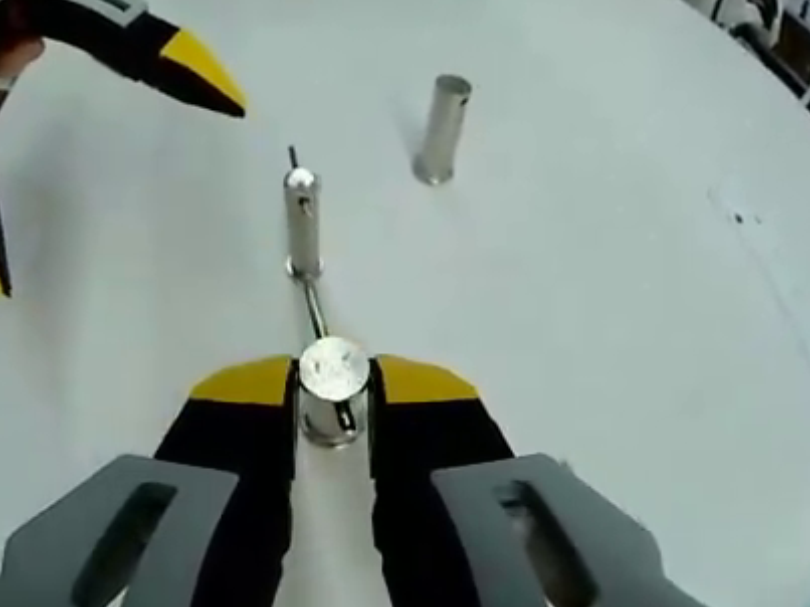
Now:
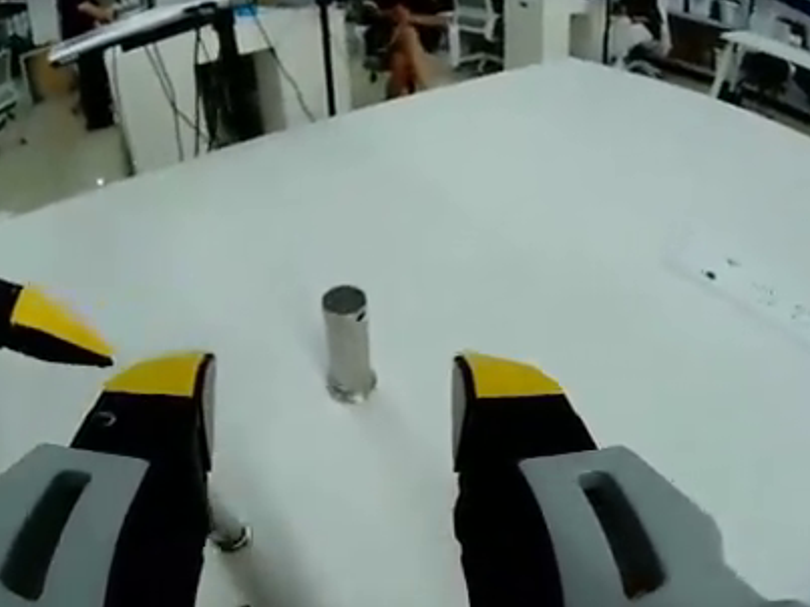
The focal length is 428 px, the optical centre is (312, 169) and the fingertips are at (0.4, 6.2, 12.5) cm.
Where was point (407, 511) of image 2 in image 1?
[462, 287]
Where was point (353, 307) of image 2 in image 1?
[461, 90]
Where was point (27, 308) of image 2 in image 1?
[178, 46]
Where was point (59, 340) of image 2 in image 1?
[201, 79]
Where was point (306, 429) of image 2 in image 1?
[388, 195]
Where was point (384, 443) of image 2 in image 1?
[452, 226]
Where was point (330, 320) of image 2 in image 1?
[438, 98]
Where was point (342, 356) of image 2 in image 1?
[436, 137]
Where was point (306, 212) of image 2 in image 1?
[415, 34]
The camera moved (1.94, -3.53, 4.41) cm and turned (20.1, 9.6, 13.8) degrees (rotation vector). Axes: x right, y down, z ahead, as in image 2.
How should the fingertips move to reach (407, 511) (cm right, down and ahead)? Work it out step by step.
Match in image 1: (462, 287)
Lens distortion: too large to triangulate
Estimated depth ≈ 13.2 cm
Right of the camera ≈ 3.9 cm
Down from the camera ≈ 14.2 cm
From the fingertips = (right, down, depth) - fingertips = (3.9, 14.2, 13.2) - (0.4, 6.2, 12.5) = (3.5, 8.0, 0.7) cm
Is that point where the fingertips would close? no
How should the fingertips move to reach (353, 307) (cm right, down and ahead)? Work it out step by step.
Match in image 1: (461, 90)
Lens distortion: too large to triangulate
Estimated depth ≈ 16.9 cm
Right of the camera ≈ 1.7 cm
Down from the camera ≈ 5.7 cm
From the fingertips = (right, down, depth) - fingertips = (1.7, 5.7, 16.9) - (0.4, 6.2, 12.5) = (1.3, -0.5, 4.4) cm
Is that point where the fingertips would close? no
